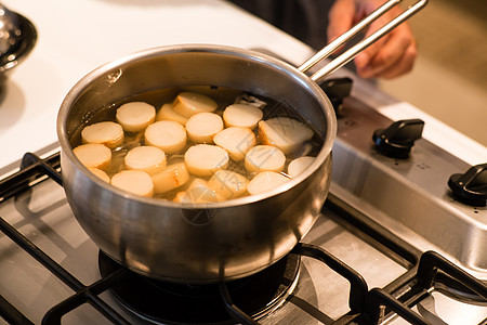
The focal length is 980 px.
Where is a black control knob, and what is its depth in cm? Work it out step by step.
Position in the image: (398, 138)
Opposite edges: (378, 148), (423, 124)
Span in pixels = sqrt((423 - 378)^2 + (148 - 124)^2) = 51 px
Actual span ≈ 4.2 cm
Distance = focal length * actual span / span in pixels = 980 * 4.2 / 51 = 80.7 cm
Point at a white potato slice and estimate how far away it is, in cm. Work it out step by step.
Position in the image: (284, 133)
Opposite edges: (259, 130), (312, 137)
Span in pixels = sqrt((312 - 259)^2 + (137 - 130)^2) = 53 px
Actual span ≈ 4.0 cm
Distance = focal length * actual span / span in pixels = 980 * 4.0 / 53 = 74.0 cm
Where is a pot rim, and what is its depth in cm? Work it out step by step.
Position in the image: (207, 50)
Opposite edges: (57, 117), (334, 121)
Span in pixels = sqrt((334 - 57)^2 + (121 - 117)^2) = 277 px
Actual span ≈ 19.1 cm
Distance = focal length * actual span / span in pixels = 980 * 19.1 / 277 = 67.6 cm
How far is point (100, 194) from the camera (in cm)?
60.8
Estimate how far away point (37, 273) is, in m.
0.70
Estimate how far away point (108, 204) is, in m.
0.61
